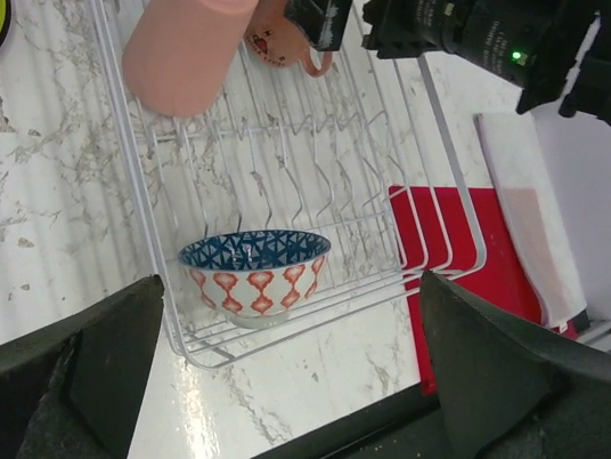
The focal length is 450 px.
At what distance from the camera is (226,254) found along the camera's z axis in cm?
38.7

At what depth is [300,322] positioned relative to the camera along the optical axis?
445 mm

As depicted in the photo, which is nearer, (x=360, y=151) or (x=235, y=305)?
(x=235, y=305)

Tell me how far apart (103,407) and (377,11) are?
29.7 centimetres

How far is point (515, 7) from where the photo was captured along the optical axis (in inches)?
9.86

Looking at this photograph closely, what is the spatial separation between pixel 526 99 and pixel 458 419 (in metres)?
0.230

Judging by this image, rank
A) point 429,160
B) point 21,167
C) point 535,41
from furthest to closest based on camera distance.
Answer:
point 429,160, point 21,167, point 535,41

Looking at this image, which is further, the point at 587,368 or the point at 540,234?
the point at 540,234

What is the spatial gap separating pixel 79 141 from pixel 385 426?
0.411m

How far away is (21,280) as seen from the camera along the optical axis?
326 mm

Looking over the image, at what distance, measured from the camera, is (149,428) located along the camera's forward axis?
1.156ft

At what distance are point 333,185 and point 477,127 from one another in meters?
0.298

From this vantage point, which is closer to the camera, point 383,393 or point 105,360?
point 105,360

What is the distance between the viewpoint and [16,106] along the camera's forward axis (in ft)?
1.142

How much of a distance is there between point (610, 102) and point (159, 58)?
29.6 centimetres

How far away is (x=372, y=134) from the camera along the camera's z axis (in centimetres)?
54.9

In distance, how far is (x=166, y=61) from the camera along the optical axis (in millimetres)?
335

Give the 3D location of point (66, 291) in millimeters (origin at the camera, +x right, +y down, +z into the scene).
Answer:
(-186, 48, 341)

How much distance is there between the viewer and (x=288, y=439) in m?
0.413

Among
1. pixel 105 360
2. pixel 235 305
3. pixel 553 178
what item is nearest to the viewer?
pixel 105 360

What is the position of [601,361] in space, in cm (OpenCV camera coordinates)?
(5.2, 2.3, 7.8)

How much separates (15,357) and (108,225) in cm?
30.8

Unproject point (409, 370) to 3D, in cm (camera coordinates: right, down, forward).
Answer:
(11.7, 15.9, 50.5)
